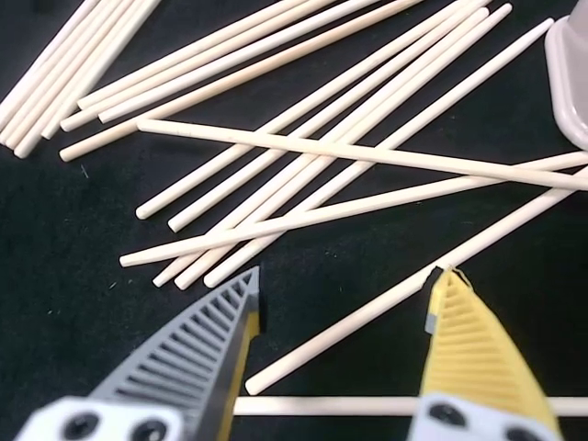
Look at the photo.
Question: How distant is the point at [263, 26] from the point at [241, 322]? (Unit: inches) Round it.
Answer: 6

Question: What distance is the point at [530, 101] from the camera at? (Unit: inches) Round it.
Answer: 7

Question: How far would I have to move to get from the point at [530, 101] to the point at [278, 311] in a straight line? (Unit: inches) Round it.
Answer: 5

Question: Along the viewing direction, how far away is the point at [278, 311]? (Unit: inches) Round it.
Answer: 6

